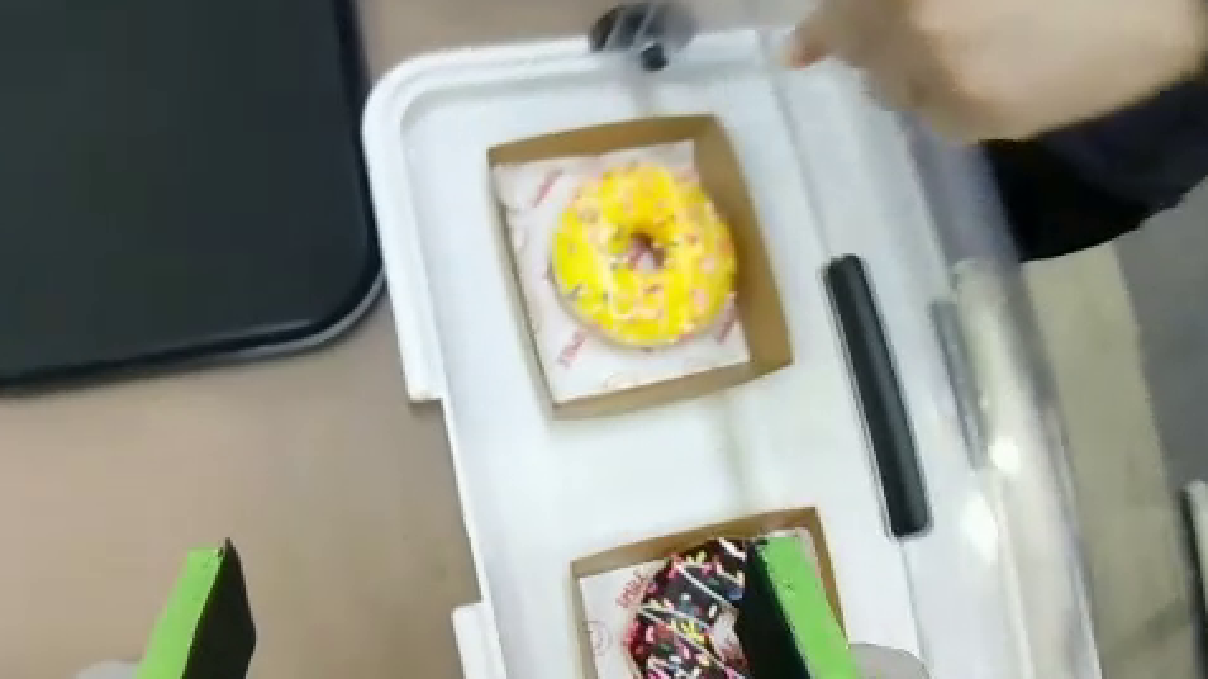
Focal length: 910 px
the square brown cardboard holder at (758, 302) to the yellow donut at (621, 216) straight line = 3.4 in.
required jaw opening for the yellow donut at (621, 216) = 3.6 in.
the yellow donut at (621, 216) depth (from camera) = 17.7 in.
